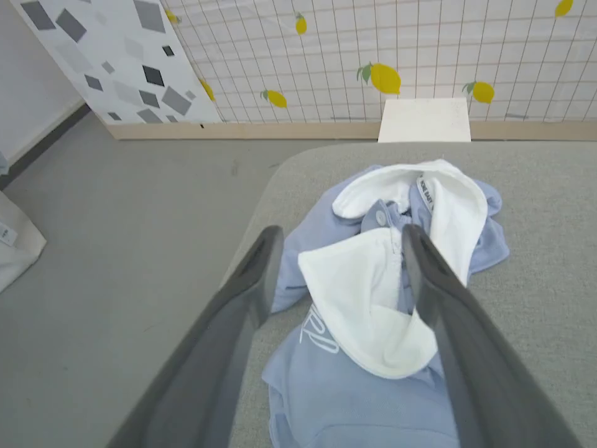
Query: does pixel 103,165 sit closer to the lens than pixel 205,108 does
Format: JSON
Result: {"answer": false}
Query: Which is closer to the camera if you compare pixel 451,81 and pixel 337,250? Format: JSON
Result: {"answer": "pixel 337,250"}
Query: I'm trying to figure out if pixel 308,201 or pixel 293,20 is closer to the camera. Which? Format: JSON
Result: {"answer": "pixel 308,201"}
